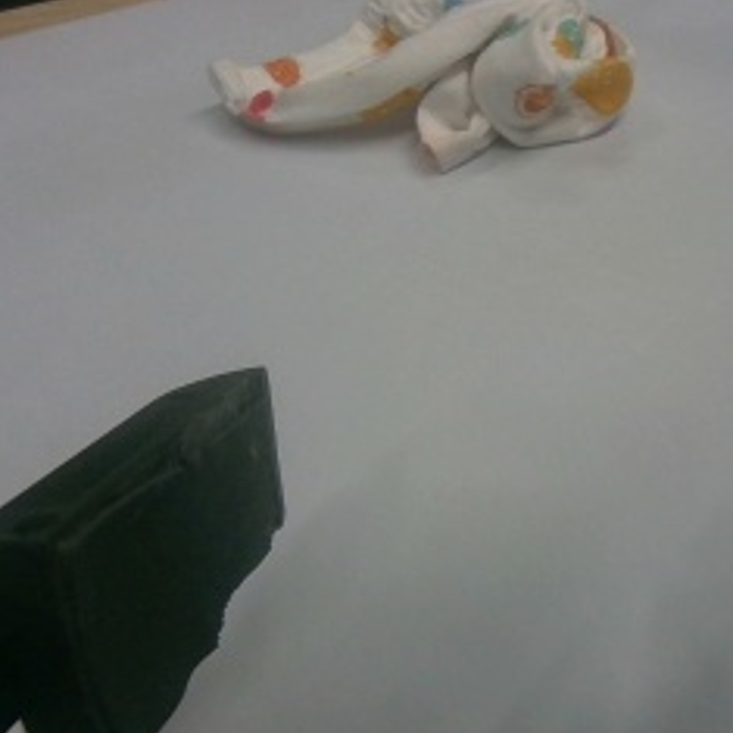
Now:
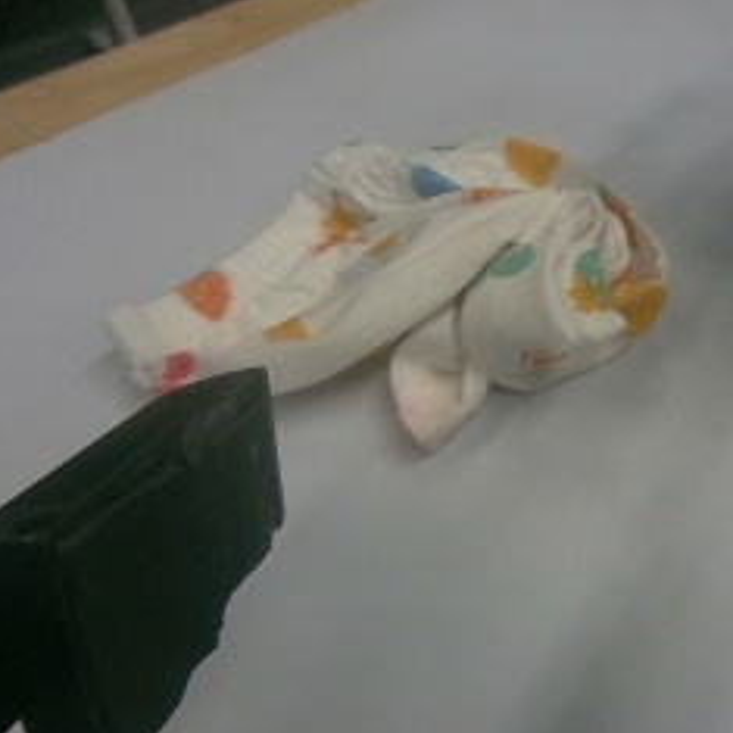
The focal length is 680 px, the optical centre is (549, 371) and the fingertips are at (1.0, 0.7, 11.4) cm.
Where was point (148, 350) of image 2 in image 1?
[239, 89]
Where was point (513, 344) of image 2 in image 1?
[509, 84]
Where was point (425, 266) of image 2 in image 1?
[448, 28]
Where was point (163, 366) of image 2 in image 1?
[250, 101]
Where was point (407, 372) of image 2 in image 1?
[429, 118]
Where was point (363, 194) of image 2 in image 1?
[406, 20]
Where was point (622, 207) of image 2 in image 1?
[603, 22]
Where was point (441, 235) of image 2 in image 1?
[461, 12]
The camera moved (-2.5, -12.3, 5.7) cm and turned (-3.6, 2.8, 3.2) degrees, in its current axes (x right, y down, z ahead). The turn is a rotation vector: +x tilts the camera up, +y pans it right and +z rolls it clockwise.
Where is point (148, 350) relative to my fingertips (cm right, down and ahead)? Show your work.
Same point in image 1: (239, 89)
Lens distortion: small
With the camera's turn undone = (239, 89) rotated by (3.6, -2.8, -3.2) degrees = (171, 50)
Shift in y = 50 - 350 = -300 px
Pixels from centre = 50 - 371 = -321 px
Depth = (focal length × move down - pixels from centre × move ahead) / shift = (680 × (-12.3) - (-321) × 5.7) / (-300) = (-8364 - (-1829.7)) / (-300) = -6534.3 / (-300) = 21.8 cm
Right of the camera = (x - centre x) × depth / focal length = (148 - 549) × 21.8 / 680 = -12.9 cm
Down from the camera = (y - centre y) × depth / focal length = (350 - 371) × 21.8 / 680 = -0.7 cm
Offset = (right, down, depth) - fingertips = (-12.9, -0.7, 21.8) - (1.0, 0.7, 11.4) = (-13.9, -1.4, 10.4) cm
Between the fingers? no
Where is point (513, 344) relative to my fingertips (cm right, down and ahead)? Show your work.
Same point in image 1: (509, 84)
Lens distortion: small
With the camera's turn undone = (509, 84) rotated by (3.6, -2.8, -3.2) degrees = (456, 34)
Shift in y = 34 - 344 = -310 px
Pixels from centre = 34 - 371 = -337 px
Depth = (focal length × move down - pixels from centre × move ahead) / shift = (680 × (-12.3) - (-337) × 5.7) / (-310) = (-8364 - (-1920.9)) / (-310) = -6443.1 / (-310) = 20.8 cm
Right of the camera = (x - centre x) × depth / focal length = (513 - 549) × 20.8 / 680 = -1.1 cm
Down from the camera = (y - centre y) × depth / focal length = (344 - 371) × 20.8 / 680 = -0.8 cm
Offset = (right, down, depth) - fingertips = (-1.1, -0.8, 20.8) - (1.0, 0.7, 11.4) = (-2.1, -1.5, 9.4) cm
Between the fingers? no
